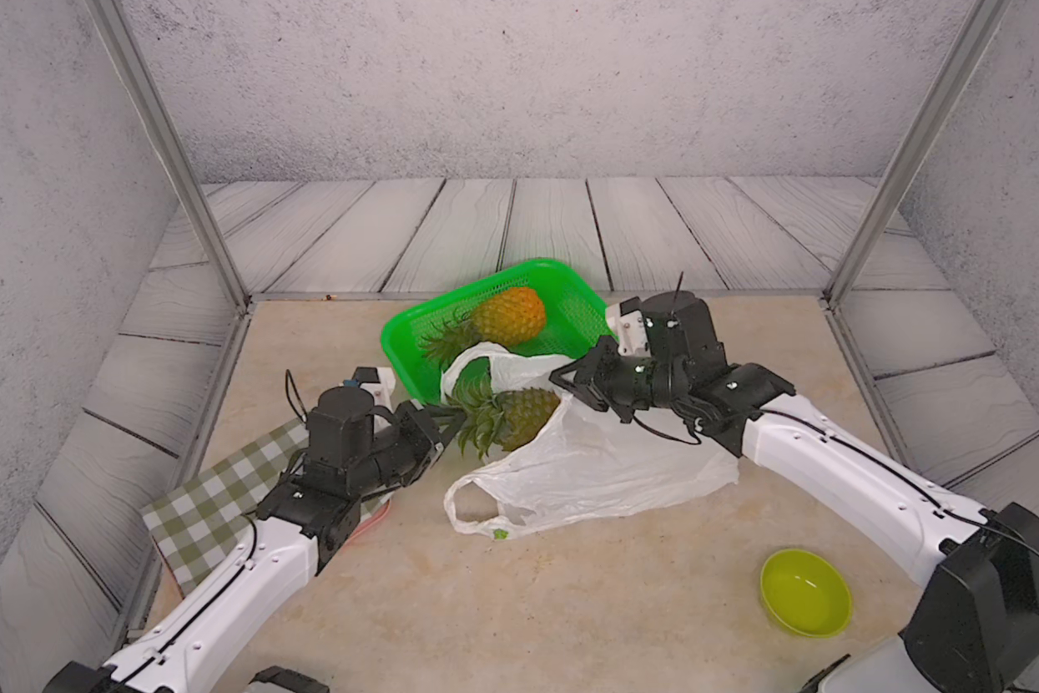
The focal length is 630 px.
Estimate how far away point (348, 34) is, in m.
0.90
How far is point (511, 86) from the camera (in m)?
0.96
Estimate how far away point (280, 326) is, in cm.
121.4
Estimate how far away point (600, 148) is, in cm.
104.4
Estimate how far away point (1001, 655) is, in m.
0.44
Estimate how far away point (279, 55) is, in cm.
92.3
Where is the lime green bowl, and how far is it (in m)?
(804, 594), 0.854 m
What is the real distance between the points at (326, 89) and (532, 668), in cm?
87.3
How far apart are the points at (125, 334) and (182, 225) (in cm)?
25.8
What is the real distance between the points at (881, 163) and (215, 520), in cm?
120.6
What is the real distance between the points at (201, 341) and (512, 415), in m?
0.64
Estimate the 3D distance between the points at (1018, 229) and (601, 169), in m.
0.59
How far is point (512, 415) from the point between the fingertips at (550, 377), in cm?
7.4
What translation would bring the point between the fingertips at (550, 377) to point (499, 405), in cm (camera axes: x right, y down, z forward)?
-6.5, 3.7, 1.9
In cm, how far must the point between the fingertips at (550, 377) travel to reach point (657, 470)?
18.4
